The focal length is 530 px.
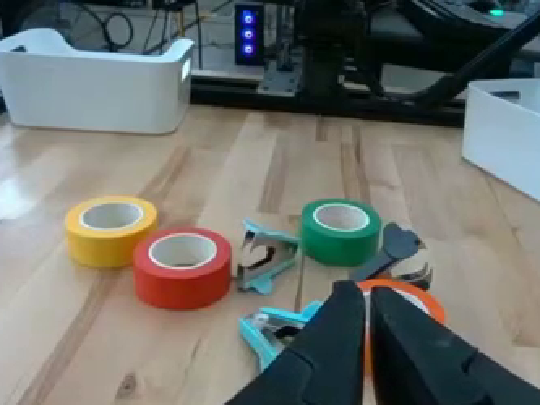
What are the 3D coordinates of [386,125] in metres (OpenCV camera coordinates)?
(0.134, -0.088, 0.592)

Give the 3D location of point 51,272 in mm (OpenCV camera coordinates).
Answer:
(-121, 39, 303)

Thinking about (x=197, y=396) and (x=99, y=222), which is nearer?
(x=197, y=396)

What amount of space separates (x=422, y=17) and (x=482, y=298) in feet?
1.843

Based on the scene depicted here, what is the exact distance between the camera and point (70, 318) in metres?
0.269

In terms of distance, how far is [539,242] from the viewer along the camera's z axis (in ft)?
1.197

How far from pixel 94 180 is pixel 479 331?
0.298 metres

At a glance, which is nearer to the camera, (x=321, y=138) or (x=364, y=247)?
(x=364, y=247)

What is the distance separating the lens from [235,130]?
0.545m

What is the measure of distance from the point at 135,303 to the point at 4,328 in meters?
0.061

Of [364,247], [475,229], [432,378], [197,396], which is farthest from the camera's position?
[475,229]

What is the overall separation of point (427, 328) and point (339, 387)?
0.025 metres

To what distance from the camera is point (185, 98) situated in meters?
0.574

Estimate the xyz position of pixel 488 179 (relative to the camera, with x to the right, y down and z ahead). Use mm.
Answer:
(201, -22, 465)

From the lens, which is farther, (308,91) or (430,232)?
(308,91)

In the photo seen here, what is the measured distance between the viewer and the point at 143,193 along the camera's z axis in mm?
401

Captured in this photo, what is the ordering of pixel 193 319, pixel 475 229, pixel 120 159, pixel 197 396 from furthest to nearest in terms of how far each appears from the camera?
pixel 120 159 → pixel 475 229 → pixel 193 319 → pixel 197 396

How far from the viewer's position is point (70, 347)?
0.249 metres

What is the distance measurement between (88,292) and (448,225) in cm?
24.8

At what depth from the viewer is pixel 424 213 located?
0.397m

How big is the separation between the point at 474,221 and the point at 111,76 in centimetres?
34.5

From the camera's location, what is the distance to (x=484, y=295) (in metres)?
0.300

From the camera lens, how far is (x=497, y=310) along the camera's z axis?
0.943 ft
